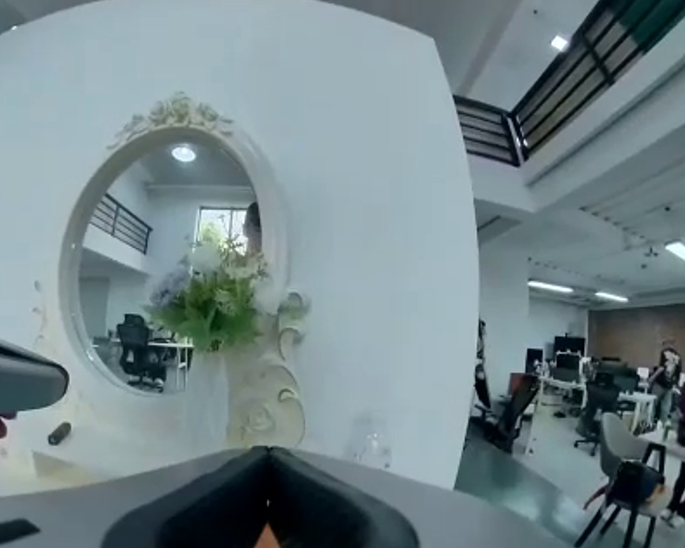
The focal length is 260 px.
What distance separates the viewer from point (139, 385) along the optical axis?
38.5 cm

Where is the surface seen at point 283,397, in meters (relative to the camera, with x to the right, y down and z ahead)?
(-0.096, 0.214, 0.411)

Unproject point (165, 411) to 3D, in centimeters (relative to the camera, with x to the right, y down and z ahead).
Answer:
(-31.2, 24.6, 35.7)

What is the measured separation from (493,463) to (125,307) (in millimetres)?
3301

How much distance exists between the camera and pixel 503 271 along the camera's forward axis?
371.6cm

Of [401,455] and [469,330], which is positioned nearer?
[401,455]

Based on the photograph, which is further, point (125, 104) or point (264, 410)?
point (125, 104)

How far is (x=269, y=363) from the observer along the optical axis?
0.41 meters

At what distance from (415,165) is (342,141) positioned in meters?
0.17

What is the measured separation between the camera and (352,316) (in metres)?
0.49

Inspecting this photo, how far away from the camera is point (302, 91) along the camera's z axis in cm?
56.4

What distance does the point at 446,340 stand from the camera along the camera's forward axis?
0.53 meters

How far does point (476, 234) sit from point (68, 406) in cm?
98.1

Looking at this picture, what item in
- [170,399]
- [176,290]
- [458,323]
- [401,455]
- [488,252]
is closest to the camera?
[176,290]

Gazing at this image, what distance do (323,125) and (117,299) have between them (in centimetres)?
58.5

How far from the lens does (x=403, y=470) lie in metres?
0.45

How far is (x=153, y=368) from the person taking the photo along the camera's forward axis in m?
0.41

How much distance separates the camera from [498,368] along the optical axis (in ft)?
11.24

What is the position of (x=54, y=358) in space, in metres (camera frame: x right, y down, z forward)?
(-0.602, 0.157, 0.323)

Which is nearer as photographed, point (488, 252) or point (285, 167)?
point (285, 167)

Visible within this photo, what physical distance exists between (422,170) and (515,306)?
3.90 metres

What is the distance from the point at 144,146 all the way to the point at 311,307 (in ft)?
1.74

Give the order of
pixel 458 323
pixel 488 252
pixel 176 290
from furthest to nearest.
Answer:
pixel 488 252 > pixel 458 323 > pixel 176 290
